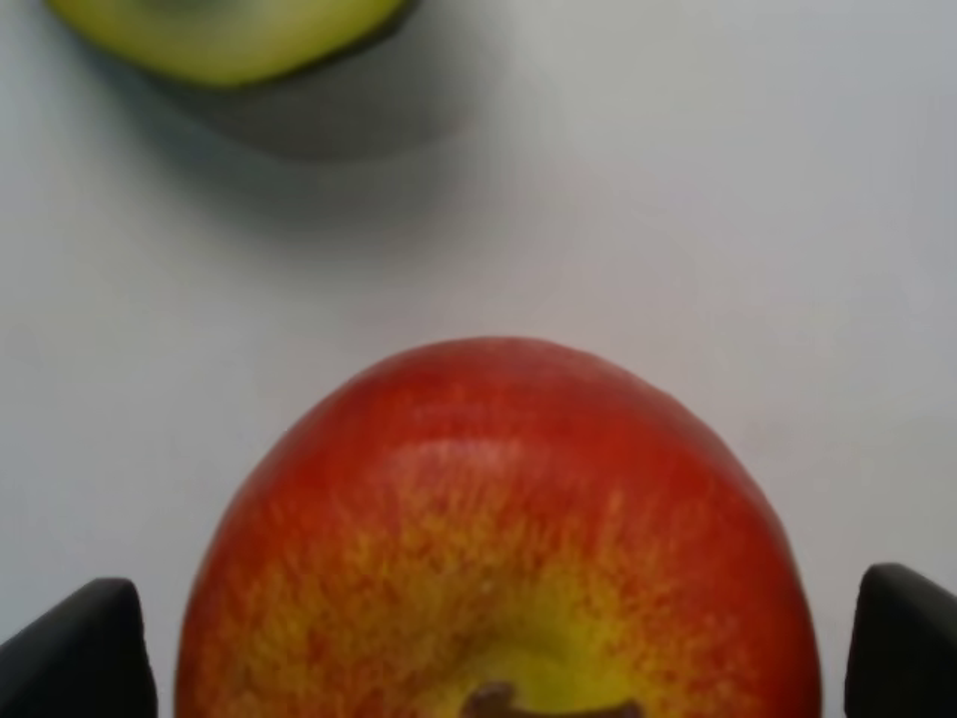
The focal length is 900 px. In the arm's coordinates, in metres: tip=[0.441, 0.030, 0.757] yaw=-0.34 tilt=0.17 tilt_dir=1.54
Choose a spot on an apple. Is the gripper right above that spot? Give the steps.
Apple: at (494, 524)
Spot straight below the gripper: (509, 596)
Offset right in the image ≈ -0.002 m
Offset up in the image ≈ 0.020 m
Image right, in the arm's axes = (cos(yaw), sin(yaw)) = (cos(-0.34), sin(-0.34)) = (0.943, -0.333)
Image up, in the arm's axes = (-sin(yaw), cos(yaw)) = (0.333, 0.943)
Move = offset right * image right + offset up * image up = -0.002 * (0.943, -0.333) + 0.020 * (0.333, 0.943) = (0.005, 0.020) m
Target = tip + move = (0.441, 0.030) + (0.005, 0.020) = (0.446, 0.050) m
Distance to move = sqrt(0.005^2 + 0.020^2) = 0.021 m
Lined up (within 0.02 m)? 0.021 >= 0.02, so no
